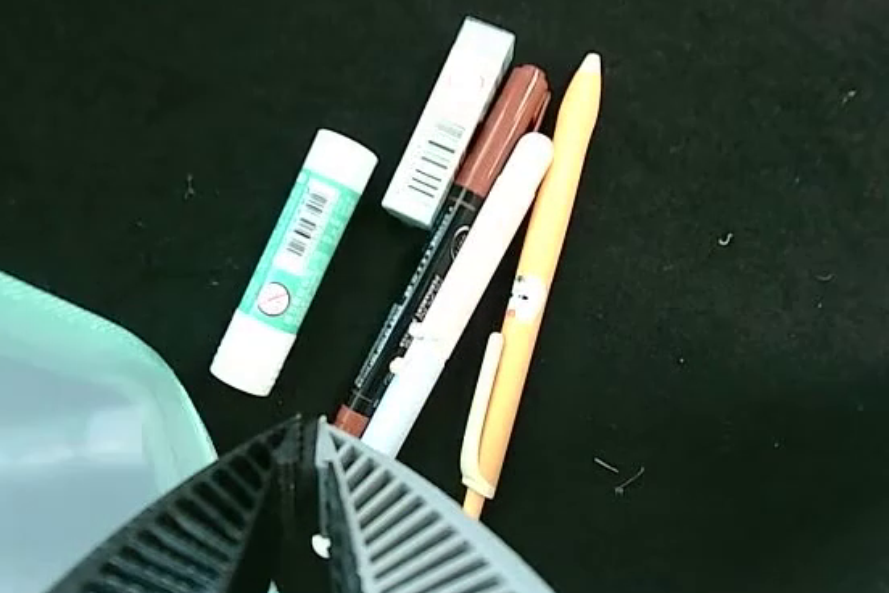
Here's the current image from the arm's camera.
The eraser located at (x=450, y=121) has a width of 1.7 cm.
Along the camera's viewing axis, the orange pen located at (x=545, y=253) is 22.1 cm out.
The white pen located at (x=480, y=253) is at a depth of 22.3 cm.
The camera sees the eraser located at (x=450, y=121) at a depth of 22.5 cm.
